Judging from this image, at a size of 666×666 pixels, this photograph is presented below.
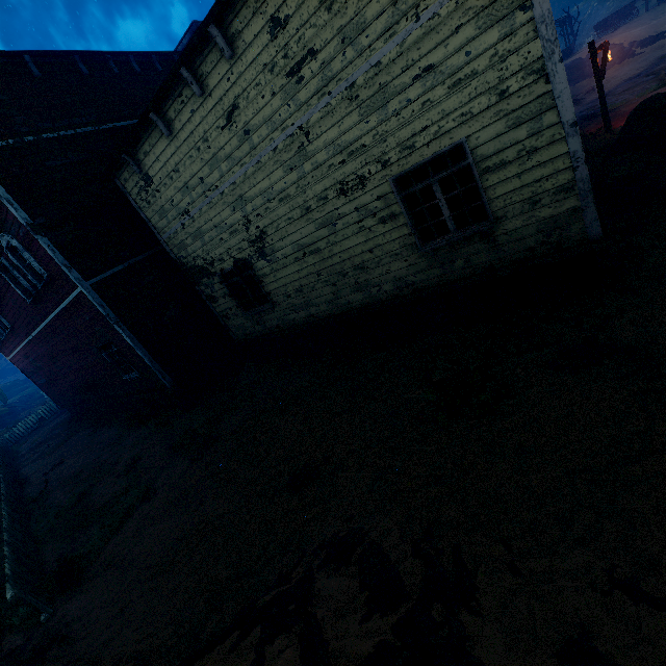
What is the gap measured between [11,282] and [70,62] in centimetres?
755

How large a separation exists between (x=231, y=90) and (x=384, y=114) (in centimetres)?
320

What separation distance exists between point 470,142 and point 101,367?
47.4 feet

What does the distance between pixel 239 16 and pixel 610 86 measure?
28139 millimetres

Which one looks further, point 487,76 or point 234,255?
point 234,255

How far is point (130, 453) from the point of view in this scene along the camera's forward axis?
1103 cm

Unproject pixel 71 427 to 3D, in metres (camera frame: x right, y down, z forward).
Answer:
(-15.36, 5.53, 19.55)

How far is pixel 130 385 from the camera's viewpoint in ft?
42.0

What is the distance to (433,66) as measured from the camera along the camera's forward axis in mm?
4945

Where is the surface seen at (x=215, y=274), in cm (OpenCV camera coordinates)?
(-351, -176, 998)

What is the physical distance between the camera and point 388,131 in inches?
225

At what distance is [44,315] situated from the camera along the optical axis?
12.6 m

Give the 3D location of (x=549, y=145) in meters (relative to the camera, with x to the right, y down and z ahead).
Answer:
(3.18, -2.76, 4.89)

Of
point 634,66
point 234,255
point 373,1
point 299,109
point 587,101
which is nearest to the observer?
point 373,1

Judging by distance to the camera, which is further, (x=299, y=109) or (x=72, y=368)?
(x=72, y=368)

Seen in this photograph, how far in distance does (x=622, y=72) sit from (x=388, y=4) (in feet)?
105

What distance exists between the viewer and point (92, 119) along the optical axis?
10719 millimetres

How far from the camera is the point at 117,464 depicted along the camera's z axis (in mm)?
10766

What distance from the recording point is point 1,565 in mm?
8836

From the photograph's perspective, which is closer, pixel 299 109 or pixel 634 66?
pixel 299 109

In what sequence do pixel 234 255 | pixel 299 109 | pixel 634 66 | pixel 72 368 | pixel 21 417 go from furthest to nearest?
1. pixel 21 417
2. pixel 634 66
3. pixel 72 368
4. pixel 234 255
5. pixel 299 109

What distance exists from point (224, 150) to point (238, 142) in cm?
50

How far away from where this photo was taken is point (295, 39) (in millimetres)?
5547
